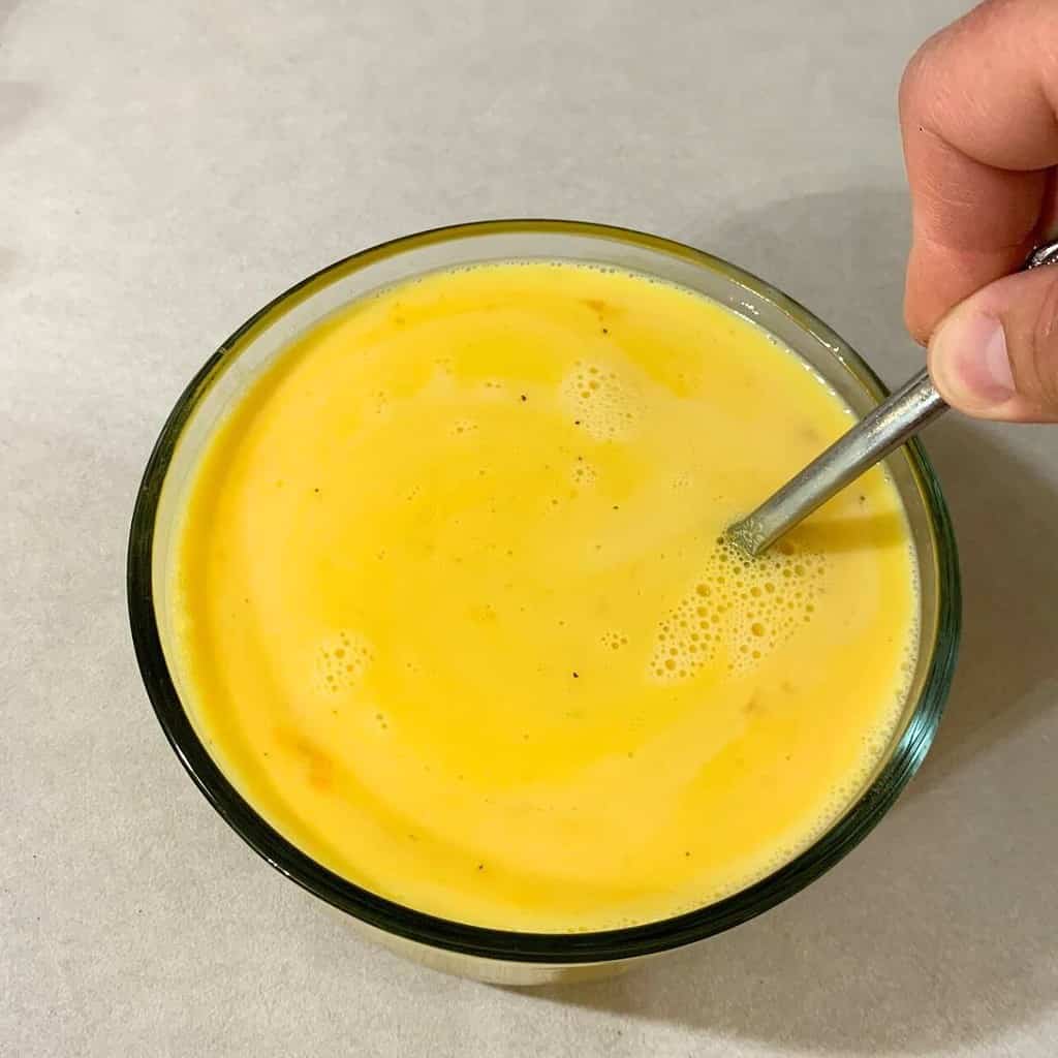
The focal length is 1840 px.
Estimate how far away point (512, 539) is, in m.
0.359
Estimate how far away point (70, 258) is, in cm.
42.4
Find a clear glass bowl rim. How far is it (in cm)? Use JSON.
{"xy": [495, 936], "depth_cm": 30.7}
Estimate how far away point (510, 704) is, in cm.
34.3
